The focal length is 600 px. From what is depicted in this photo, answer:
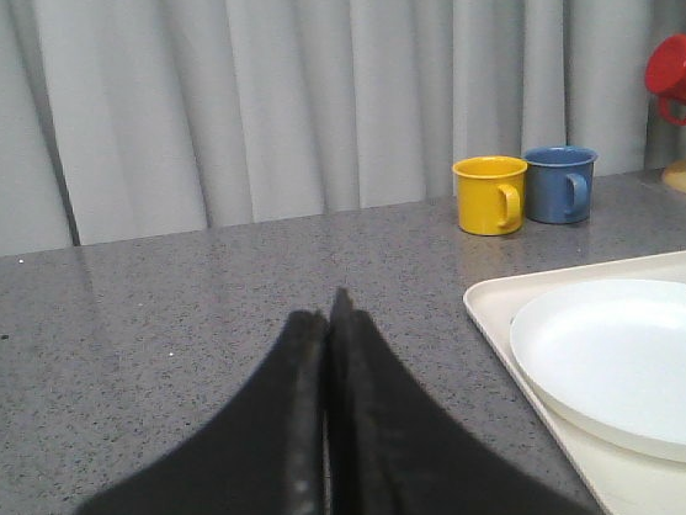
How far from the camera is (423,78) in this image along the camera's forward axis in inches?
28.85

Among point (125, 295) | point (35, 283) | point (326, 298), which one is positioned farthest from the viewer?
point (35, 283)

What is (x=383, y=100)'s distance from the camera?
0.72 metres

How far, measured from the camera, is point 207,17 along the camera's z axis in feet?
2.19

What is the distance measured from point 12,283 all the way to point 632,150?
770mm

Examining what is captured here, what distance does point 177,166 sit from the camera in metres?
0.71

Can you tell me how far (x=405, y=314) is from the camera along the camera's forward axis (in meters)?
0.51

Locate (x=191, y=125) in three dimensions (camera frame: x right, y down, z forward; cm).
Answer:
(-18.2, -15.9, 71.3)

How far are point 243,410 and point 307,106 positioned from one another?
66.7 cm

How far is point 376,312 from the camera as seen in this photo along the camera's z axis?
20.54 inches

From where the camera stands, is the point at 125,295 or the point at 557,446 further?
the point at 125,295

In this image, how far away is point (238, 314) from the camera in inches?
21.21

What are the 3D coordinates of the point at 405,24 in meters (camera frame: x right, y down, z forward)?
(0.074, -0.274, 0.696)

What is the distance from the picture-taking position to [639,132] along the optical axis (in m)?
0.79

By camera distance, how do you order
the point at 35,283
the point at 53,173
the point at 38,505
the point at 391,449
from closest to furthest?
the point at 391,449, the point at 38,505, the point at 35,283, the point at 53,173

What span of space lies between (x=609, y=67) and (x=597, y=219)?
215 mm

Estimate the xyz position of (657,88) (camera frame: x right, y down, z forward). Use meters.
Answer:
(0.350, -0.189, 0.674)

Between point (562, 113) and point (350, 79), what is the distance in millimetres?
275

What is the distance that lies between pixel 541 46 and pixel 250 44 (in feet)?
1.14

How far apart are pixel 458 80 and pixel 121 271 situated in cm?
44.9

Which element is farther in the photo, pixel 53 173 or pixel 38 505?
pixel 53 173

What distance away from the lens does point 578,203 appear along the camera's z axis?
2.117 ft

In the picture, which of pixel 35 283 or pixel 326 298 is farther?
pixel 35 283
